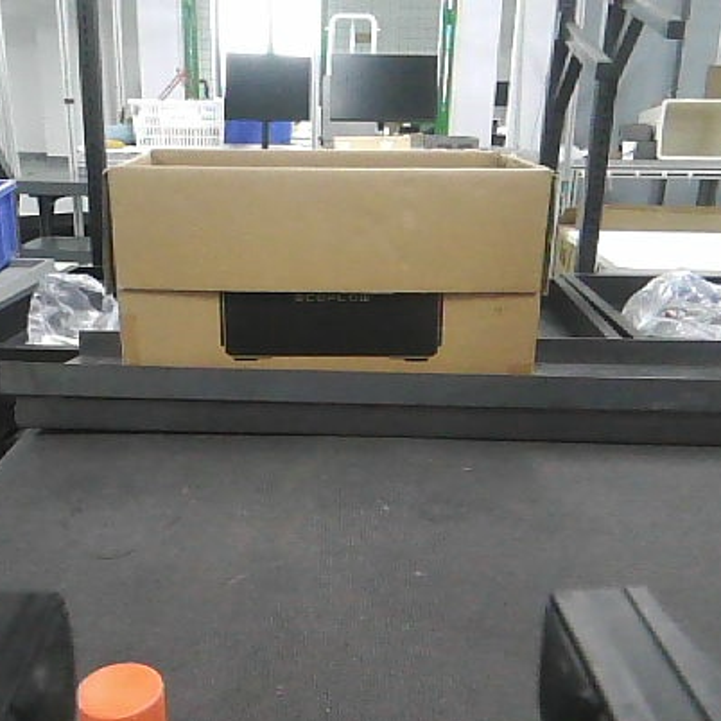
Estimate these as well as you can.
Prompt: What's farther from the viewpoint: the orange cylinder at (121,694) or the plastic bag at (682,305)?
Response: the plastic bag

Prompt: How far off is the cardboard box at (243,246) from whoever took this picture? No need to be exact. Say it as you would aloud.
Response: ninety-four centimetres

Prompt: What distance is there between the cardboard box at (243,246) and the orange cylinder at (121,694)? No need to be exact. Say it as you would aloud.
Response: fifty-seven centimetres

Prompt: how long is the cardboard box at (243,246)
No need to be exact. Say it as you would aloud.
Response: forty-five centimetres

